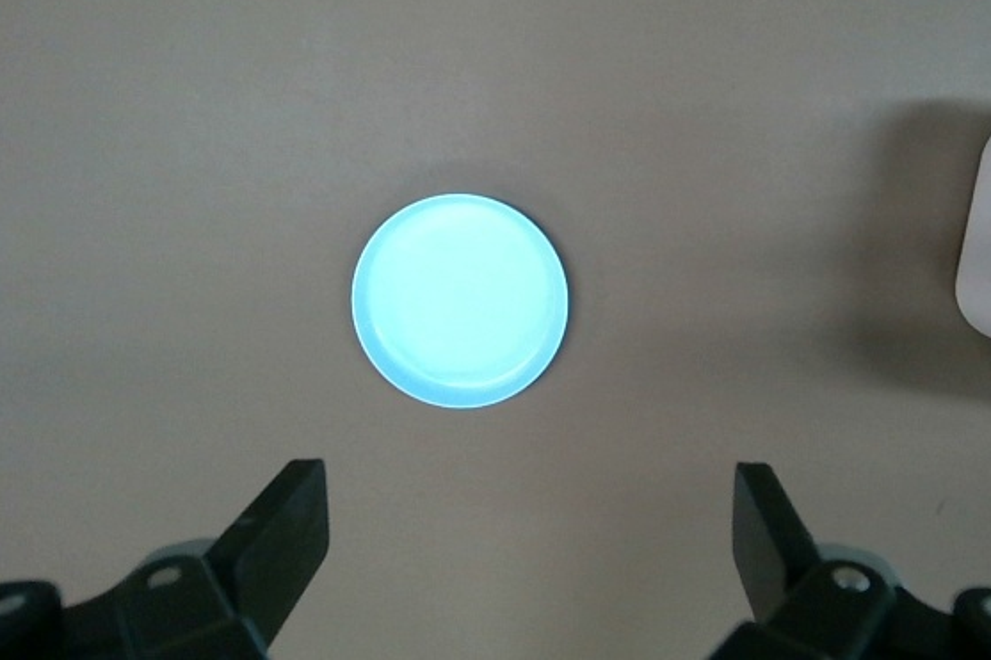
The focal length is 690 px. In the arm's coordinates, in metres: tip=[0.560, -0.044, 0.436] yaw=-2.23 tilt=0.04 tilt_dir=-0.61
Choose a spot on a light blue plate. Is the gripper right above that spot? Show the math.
Light blue plate: at (458, 278)
Where the gripper would land: (563, 288)
Gap right in the image: about -0.092 m
Gap up in the image: about 0.009 m
Image right, in the arm's axes = (cos(yaw), sin(yaw)) = (cos(-2.23), sin(-2.23)) = (-0.612, -0.790)
Image up, in the arm's axes = (-sin(yaw), cos(yaw)) = (0.790, -0.612)
Move = gap right * image right + gap up * image up = -0.092 * (-0.612, -0.790) + 0.009 * (0.790, -0.612) = (0.063, 0.067) m
New position = tip + move = (0.560, -0.044) + (0.063, 0.067) = (0.623, 0.023) m
Distance to move = sqrt(0.063^2 + 0.067^2) = 0.092 m
Lined up (within 0.02 m)? 0.092 >= 0.02, so no
